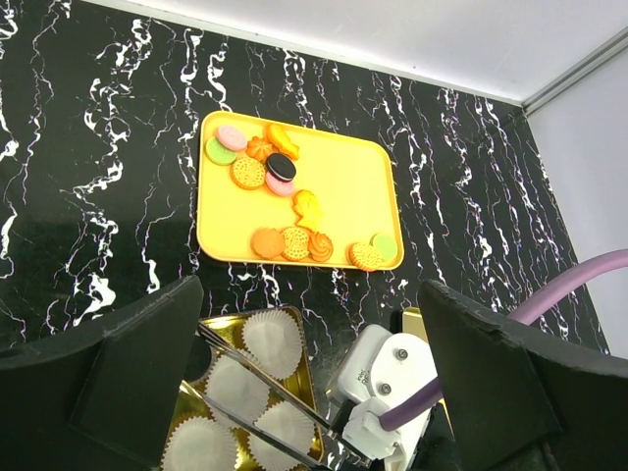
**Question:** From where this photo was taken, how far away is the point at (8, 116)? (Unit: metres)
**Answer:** 0.435 m.

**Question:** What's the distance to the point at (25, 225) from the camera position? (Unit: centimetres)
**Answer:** Depth: 40.5 cm.

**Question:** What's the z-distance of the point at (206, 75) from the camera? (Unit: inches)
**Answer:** That's 22.3 in.

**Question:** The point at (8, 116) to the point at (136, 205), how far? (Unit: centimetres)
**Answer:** approx 17.2 cm

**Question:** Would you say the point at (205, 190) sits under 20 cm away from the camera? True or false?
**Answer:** False.

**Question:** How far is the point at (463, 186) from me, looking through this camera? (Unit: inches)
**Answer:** Roughly 28.3 in.

